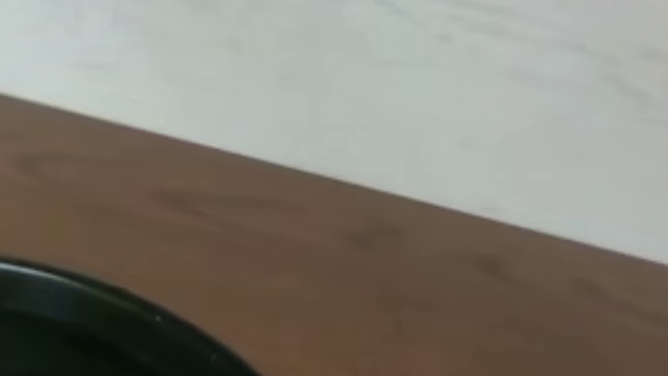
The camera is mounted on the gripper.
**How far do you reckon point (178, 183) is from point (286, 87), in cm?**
11.4 centimeters.

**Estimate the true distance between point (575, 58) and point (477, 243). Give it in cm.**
14.9 centimeters.

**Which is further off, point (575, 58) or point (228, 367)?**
Point (575, 58).

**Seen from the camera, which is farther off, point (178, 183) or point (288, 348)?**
Point (178, 183).

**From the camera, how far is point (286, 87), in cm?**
59.4 centimeters.

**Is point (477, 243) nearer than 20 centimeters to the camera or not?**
No.

